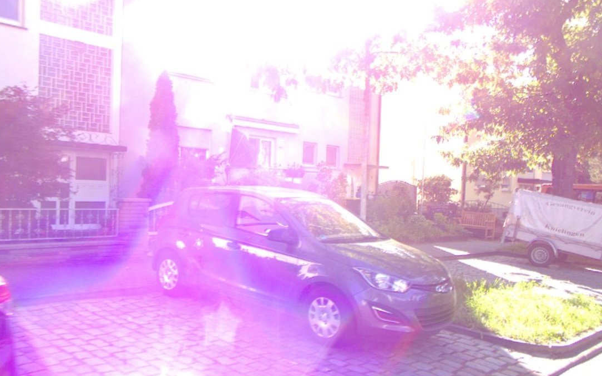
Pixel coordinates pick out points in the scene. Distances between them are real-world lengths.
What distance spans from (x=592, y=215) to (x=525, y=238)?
1.46m

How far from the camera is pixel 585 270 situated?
13.1m

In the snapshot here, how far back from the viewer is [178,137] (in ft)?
44.8

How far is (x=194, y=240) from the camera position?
681 centimetres

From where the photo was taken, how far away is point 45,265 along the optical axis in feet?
25.8

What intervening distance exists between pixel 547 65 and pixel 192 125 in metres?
10.1

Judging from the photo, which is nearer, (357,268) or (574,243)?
(357,268)

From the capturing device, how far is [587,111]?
15737 millimetres

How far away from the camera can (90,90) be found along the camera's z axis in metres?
14.0

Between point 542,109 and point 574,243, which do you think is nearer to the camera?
point 574,243

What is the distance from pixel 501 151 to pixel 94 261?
12.7 metres

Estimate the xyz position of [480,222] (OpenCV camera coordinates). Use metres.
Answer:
(6.05, 1.19, 20.50)

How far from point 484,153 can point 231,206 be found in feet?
38.6

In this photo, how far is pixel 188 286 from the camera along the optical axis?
708 cm

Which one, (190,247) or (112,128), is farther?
(112,128)

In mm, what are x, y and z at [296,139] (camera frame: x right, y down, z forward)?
(-230, -1685, 20331)

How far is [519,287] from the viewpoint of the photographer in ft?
28.9

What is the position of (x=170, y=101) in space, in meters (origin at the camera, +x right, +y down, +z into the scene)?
(-3.86, -2.49, 15.99)

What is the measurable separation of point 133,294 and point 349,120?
16841 millimetres

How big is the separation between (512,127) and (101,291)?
12405 mm

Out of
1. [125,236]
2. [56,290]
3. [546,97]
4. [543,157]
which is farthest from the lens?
[543,157]

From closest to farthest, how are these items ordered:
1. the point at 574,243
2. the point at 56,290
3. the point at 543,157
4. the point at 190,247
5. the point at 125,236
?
the point at 56,290
the point at 190,247
the point at 125,236
the point at 574,243
the point at 543,157

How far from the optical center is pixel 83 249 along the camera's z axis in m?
8.62
